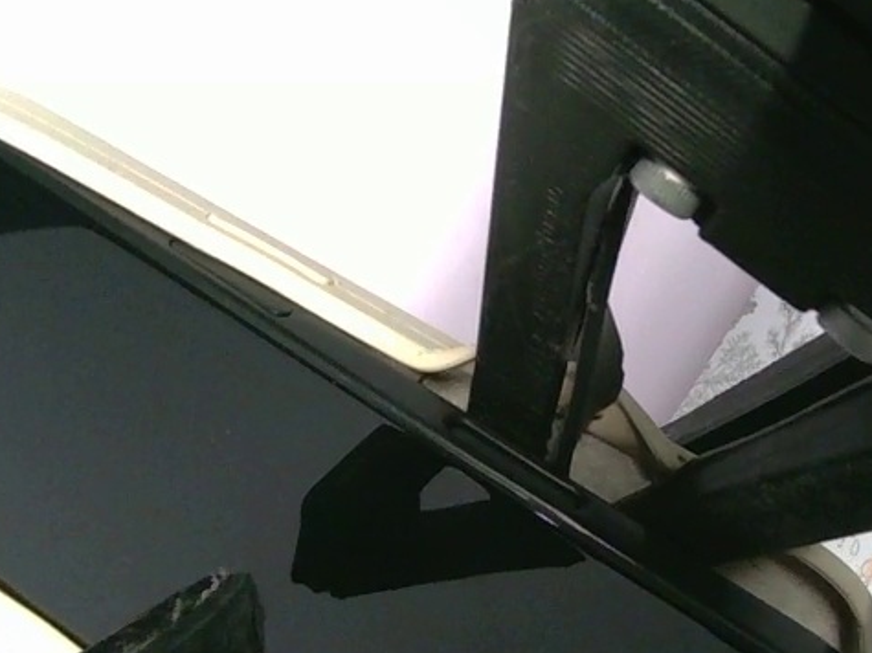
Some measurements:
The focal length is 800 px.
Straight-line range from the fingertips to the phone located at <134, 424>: 6 cm.
